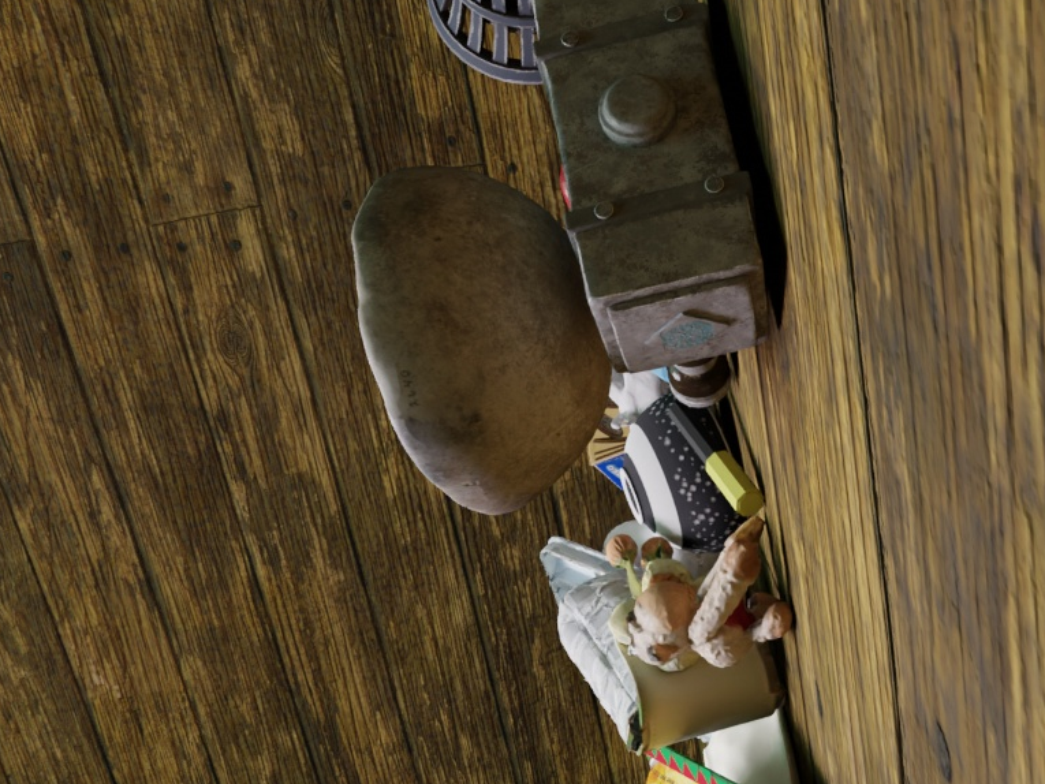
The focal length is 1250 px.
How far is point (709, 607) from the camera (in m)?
0.708
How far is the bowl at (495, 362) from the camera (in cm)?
61.6
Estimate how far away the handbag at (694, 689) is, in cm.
86.7
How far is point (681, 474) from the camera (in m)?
0.860
